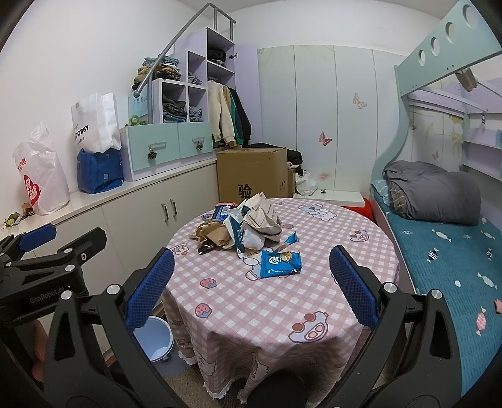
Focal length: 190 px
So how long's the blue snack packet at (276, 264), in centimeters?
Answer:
7.9 cm.
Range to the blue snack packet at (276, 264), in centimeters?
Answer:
35.2 cm.
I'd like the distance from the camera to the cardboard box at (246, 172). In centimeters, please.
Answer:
131.7 cm.
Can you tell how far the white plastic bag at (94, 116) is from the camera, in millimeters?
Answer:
655 mm.
